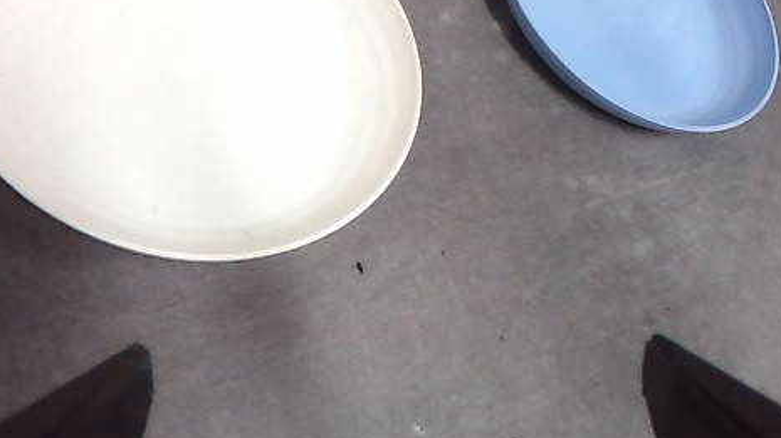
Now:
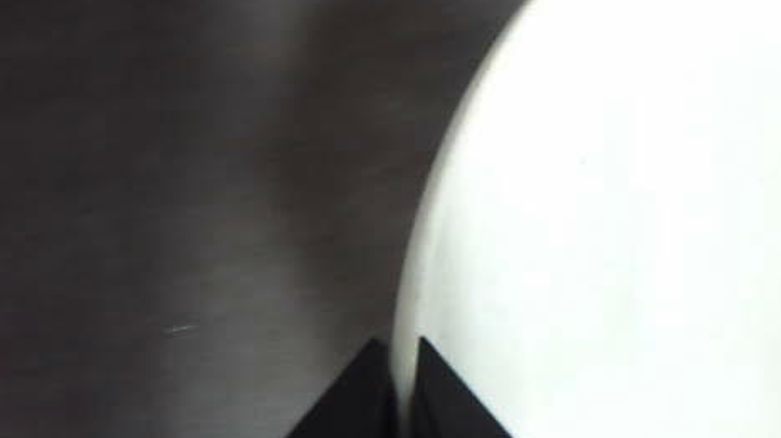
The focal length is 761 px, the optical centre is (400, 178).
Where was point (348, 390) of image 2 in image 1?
on the gripper
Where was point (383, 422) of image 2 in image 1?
on the gripper
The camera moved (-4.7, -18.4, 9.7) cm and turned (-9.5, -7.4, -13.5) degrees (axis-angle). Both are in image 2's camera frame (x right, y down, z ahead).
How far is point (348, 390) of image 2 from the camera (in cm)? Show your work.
In image 1: it moves with the camera, so can't triangulate
Depth by eye: about 10.3 cm
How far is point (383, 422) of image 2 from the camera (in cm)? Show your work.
In image 1: it moves with the camera, so can't triangulate
Depth by eye: about 10.3 cm
